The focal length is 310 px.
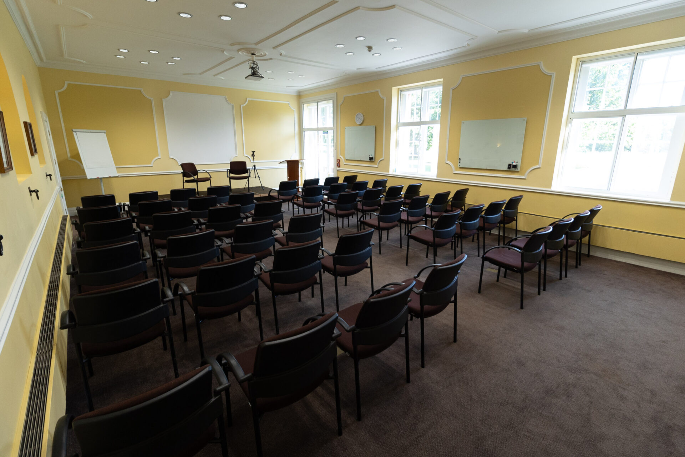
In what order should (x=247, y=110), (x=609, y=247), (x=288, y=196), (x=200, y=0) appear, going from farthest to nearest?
(x=247, y=110) > (x=288, y=196) > (x=609, y=247) > (x=200, y=0)

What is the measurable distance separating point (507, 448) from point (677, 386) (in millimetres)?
1590

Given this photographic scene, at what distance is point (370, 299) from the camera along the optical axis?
1.82 metres

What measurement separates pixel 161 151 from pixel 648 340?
10328 millimetres

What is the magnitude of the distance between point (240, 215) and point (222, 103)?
6705 mm

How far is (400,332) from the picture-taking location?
2244 millimetres

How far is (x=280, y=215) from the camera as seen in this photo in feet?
15.1

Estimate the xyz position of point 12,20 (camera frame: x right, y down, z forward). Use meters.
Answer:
(-4.42, -2.79, 4.20)

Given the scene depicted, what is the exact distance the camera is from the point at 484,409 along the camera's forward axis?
2.09 metres

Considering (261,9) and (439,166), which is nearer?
(261,9)

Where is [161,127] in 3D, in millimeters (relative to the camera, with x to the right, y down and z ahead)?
(-5016, -2782, 8680)

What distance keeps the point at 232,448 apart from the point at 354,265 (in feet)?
5.97

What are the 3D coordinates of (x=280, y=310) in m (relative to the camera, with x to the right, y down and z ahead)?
(-0.66, 0.87, 3.34)

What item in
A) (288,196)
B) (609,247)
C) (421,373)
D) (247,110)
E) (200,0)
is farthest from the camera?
(247,110)

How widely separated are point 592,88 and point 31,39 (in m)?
9.42

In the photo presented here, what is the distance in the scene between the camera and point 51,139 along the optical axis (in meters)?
6.89

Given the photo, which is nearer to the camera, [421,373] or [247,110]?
[421,373]

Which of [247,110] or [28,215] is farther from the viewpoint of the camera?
[247,110]

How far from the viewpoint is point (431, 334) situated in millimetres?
2910

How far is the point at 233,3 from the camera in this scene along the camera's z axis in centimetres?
409

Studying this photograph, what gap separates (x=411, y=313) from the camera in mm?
2430

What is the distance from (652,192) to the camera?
4.64 metres

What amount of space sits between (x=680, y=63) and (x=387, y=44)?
4250 mm
